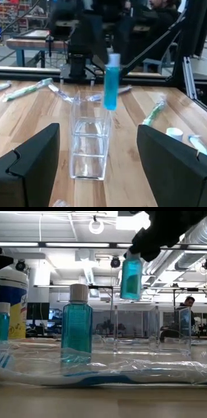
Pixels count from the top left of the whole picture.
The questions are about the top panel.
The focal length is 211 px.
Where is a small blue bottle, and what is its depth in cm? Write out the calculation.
Location: (111, 82)
Edge pixels: (108, 110), (114, 53)
Span in the image = sqrt((114 - 108)**2 + (110 - 53)**2) = 57 px
Real span ~ 9.2 cm
Depth = focal length * real span / span in the image = 211 * 9.2 / 57 = 34.1 cm
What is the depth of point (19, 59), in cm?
188.6
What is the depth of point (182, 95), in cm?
70.0
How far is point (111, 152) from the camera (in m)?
0.397
